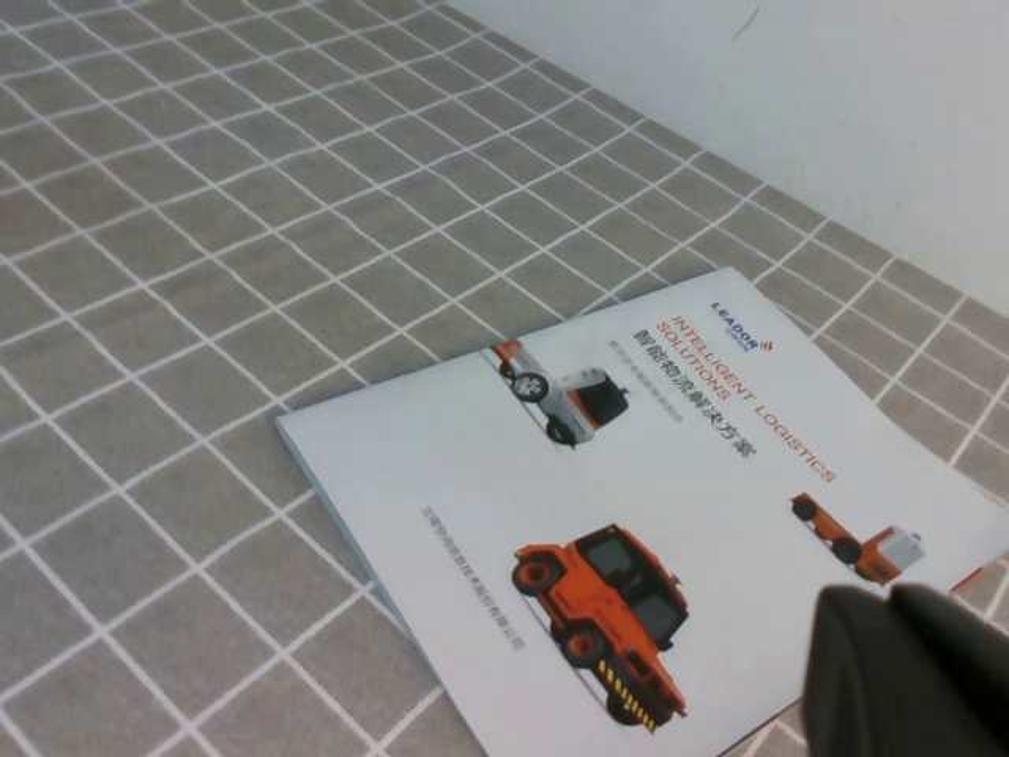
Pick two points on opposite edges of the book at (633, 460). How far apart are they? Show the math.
True span ≈ 21.3 cm
Endpoints: (545, 329), (794, 701)
Span in the image = √((794 - 545)² + (701 - 329)²) = 448 px
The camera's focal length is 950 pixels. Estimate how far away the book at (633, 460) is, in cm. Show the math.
Depth = focal length · true span / span in the image = 950 · 21.3 / 448 = 45.2 cm
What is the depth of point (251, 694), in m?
0.324
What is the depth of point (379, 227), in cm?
52.4
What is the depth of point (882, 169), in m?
0.616
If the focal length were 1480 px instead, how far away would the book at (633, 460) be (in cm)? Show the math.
Depth = focal length · true span / span in the image = 1480 · 21.3 / 448 = 70.4 cm
